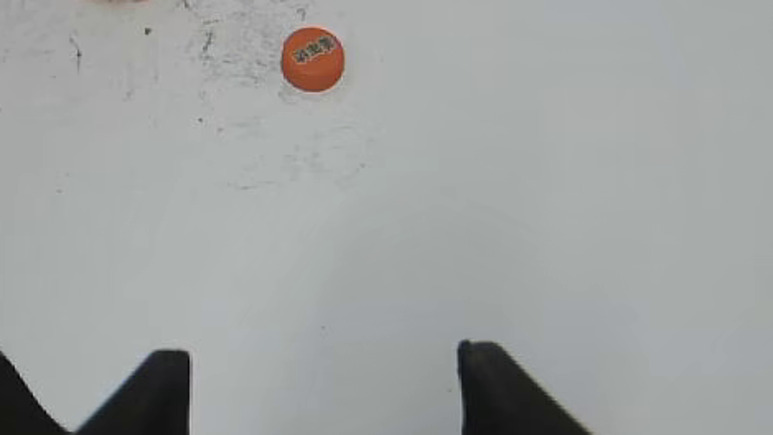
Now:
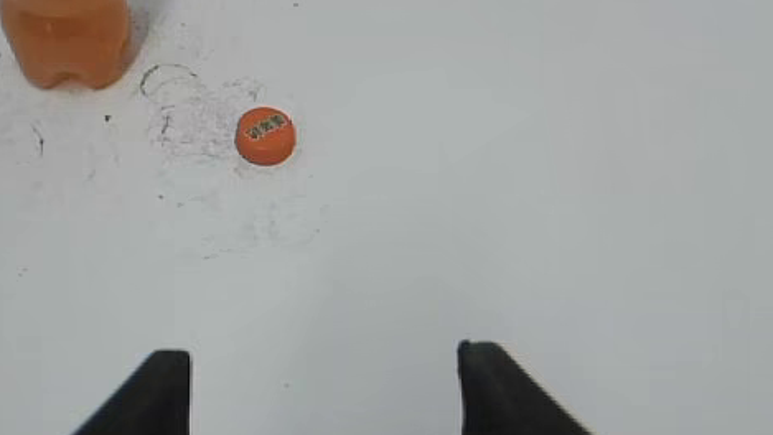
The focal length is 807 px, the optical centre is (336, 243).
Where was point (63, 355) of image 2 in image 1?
[95, 282]
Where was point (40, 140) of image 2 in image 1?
[77, 53]
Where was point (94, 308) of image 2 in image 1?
[128, 235]
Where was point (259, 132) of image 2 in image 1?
[306, 55]
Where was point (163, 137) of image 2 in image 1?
[206, 55]
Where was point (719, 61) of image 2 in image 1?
out of view
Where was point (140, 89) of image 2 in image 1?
[183, 1]
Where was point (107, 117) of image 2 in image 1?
[148, 31]
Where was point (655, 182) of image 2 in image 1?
[730, 128]
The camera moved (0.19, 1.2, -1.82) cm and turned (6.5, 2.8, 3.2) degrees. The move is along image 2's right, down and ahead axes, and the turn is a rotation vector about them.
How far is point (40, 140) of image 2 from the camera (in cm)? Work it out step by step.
Same point in image 1: (77, 53)
Lens distortion: small
Corrected for the turn = (77, 53) rotated by (-6.5, -2.8, -3.2) degrees = (30, 161)
Disparity in y = 161 - 140 = 21 px
Pixels from centre = 161 - 243 = -82 px
Depth = (focal length * move down - pixels from centre * move ahead) / disparity = (807 * 1.2 - (-82) * (-1.82)) / 21 = (968.4 - 149.24) / 21 = 819.16 / 21 = 39.0 cm
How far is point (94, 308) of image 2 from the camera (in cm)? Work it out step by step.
Same point in image 1: (128, 235)
Lens distortion: small
Corrected for the turn = (128, 235) rotated by (-6.5, -2.8, -3.2) degrees = (86, 340)
Disparity in y = 340 - 308 = 32 px
Pixels from centre = 340 - 243 = 97 px
Depth = (focal length * move down - pixels from centre * move ahead) / disparity = (807 * 1.2 - 97 * (-1.82)) / 32 = (968.4 - (-176.54)) / 32 = 1144.94 / 32 = 35.8 cm
